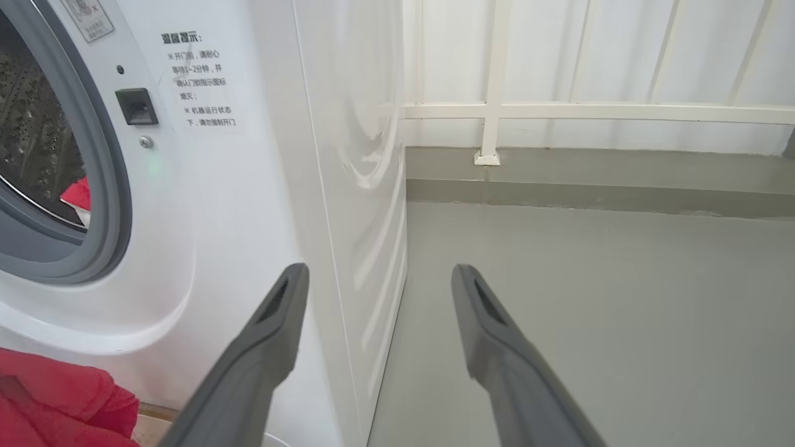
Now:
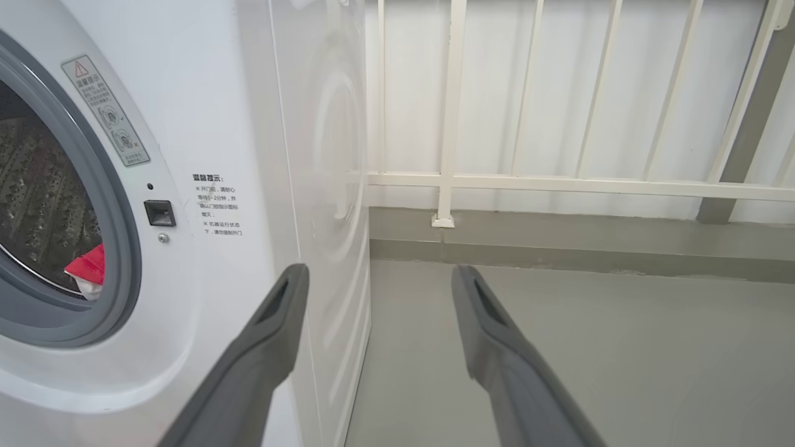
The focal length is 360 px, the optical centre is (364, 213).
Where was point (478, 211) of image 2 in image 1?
[526, 148]
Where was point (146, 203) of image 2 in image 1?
[118, 93]
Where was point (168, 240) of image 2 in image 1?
[152, 144]
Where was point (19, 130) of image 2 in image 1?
[14, 51]
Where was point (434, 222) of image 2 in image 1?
[477, 159]
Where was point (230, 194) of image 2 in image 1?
[213, 61]
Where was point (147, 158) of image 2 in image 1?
[111, 28]
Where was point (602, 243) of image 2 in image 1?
[673, 181]
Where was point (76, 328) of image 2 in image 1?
[75, 261]
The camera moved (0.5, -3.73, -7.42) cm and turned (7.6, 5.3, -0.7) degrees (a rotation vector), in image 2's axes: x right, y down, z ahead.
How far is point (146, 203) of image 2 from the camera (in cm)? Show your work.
In image 1: (118, 93)
Lens distortion: small
Corrected for the turn = (118, 93) rotated by (-7.6, -5.3, 0.7) degrees = (77, 134)
Parallax in x = 77 - 146 = -69 px
Pixels from centre = 77 - 364 = -287 px
Depth = (focal length * move right - pixels from centre * move ahead) / parallax = (360 * 0.5 - (-287) * (-7.42)) / (-69) = (180 - 2129.54) / (-69) = -1949.54 / (-69) = 28.3 cm
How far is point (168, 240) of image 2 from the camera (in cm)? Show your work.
In image 1: (152, 144)
Lens distortion: small
Corrected for the turn = (152, 144) rotated by (-7.6, -5.3, 0.7) degrees = (109, 187)
Parallax in x = 109 - 168 = -59 px
Pixels from centre = 109 - 364 = -255 px
Depth = (focal length * move right - pixels from centre * move ahead) / parallax = (360 * 0.5 - (-255) * (-7.42)) / (-59) = (180 - 1892.1) / (-59) = -1712.1 / (-59) = 29.0 cm
